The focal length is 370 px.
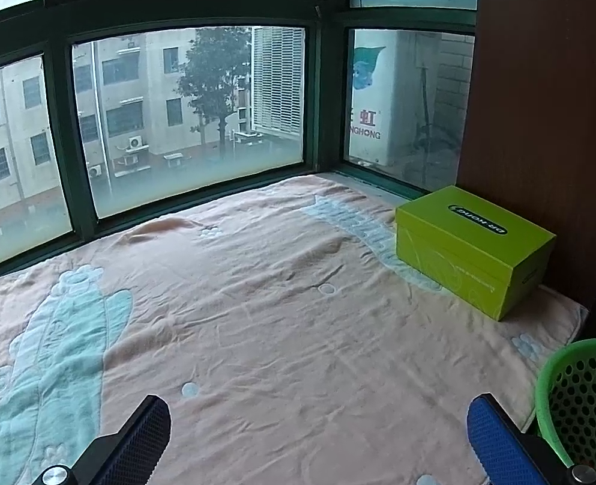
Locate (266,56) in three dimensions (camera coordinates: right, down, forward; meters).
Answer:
(-0.080, -0.451, 0.813)

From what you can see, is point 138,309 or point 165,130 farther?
point 165,130

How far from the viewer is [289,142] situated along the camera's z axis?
37.92 inches

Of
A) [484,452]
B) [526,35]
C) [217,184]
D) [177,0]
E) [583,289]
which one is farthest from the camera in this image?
[217,184]

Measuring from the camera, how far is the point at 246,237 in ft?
2.13

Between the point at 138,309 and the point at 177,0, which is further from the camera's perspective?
the point at 177,0

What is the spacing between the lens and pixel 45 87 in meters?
0.53

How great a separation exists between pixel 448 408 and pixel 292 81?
32.71 inches

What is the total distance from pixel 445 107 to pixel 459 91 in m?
0.08

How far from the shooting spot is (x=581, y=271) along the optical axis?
43.8 centimetres

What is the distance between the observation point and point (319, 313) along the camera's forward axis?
0.46m

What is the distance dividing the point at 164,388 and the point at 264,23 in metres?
0.76

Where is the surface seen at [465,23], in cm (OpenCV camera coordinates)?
(30.9, -43.5, 56.9)

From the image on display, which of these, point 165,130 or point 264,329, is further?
point 165,130

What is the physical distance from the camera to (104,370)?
1.210 ft

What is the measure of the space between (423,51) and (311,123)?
1.415 feet

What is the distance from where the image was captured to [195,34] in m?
0.68

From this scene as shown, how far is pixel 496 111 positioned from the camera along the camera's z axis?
0.49 meters

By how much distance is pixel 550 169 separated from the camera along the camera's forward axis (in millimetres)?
447

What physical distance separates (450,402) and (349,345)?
0.432ft

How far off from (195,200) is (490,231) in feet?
1.99

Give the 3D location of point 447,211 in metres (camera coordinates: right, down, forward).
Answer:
(0.219, -0.051, 0.514)

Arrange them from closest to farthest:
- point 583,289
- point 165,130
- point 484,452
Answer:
point 484,452
point 583,289
point 165,130
